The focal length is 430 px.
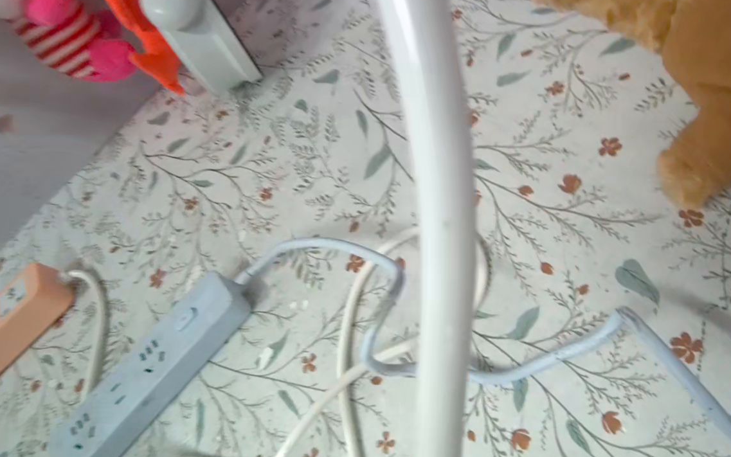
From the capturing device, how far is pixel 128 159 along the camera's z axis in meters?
0.563

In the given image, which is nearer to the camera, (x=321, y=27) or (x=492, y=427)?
(x=492, y=427)

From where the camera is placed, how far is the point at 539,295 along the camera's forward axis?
0.280m

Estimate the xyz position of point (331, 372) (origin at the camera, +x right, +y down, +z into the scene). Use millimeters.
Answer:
(-23, 100, 326)

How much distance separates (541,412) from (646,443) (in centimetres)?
5.9

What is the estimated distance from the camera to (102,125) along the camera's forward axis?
64.4cm

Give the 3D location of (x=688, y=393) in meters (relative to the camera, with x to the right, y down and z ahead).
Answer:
(0.185, 0.088, 0.217)

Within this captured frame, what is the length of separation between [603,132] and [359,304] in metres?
0.227

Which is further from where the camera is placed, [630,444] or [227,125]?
[227,125]

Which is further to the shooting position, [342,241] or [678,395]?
[342,241]

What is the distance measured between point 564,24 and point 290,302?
33.2cm

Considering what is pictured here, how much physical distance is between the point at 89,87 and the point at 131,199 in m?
0.185

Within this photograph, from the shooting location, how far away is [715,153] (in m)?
0.228

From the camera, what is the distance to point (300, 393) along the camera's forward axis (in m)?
0.330

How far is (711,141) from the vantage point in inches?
9.08

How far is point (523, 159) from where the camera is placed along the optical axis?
331 millimetres

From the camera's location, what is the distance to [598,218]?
283 mm
